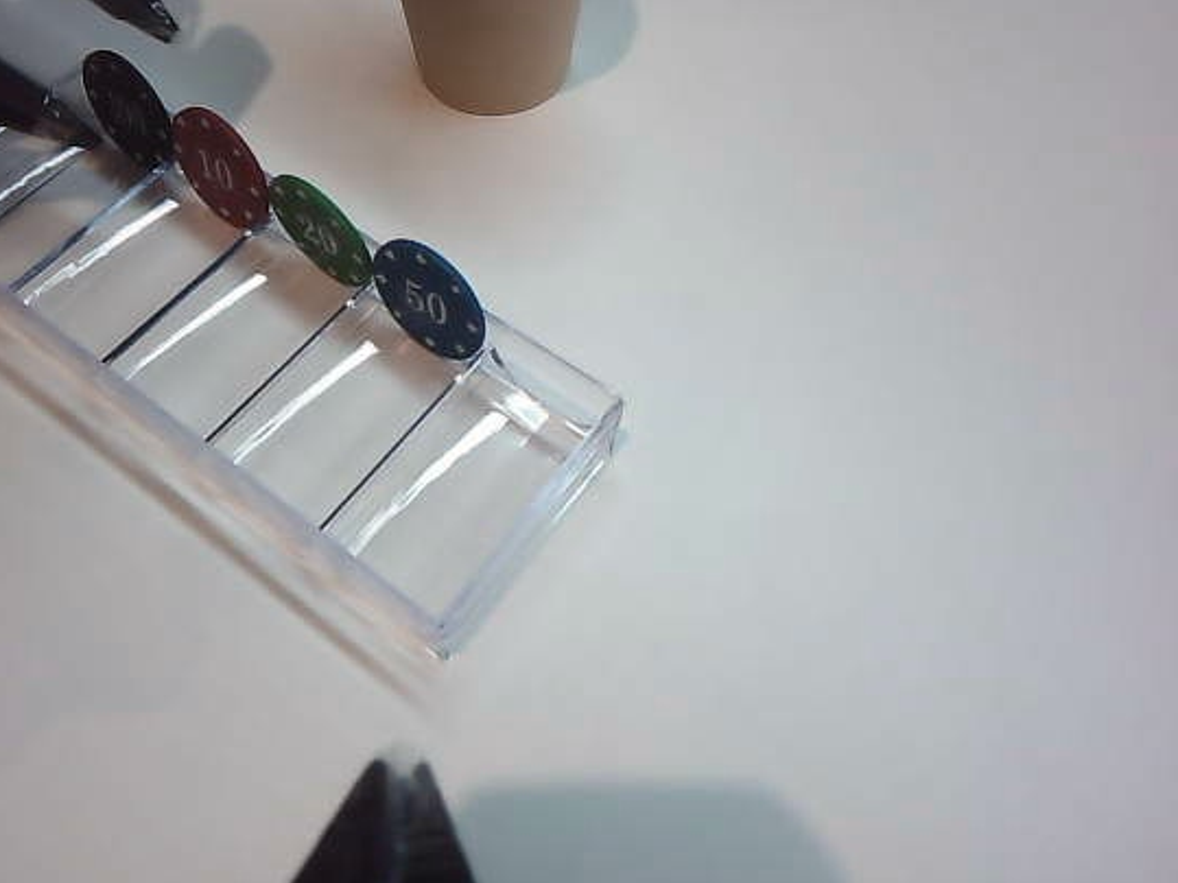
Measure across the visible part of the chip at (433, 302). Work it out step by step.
True size ≈ 3.8 cm
Edge pixels: (380, 249), (480, 349)
Size in pixels = √((480 - 380)² + (349 - 249)²) = 141 px
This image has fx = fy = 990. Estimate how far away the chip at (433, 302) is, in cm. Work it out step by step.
Distance = focal length × true size / size in pixels = 990 × 3.8 / 141 = 26.7 cm
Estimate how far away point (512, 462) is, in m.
0.266
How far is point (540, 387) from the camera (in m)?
0.277
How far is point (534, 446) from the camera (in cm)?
26.8
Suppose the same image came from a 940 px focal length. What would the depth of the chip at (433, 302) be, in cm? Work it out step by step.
Distance = focal length × true size / size in pixels = 940 × 3.8 / 141 = 25.3 cm
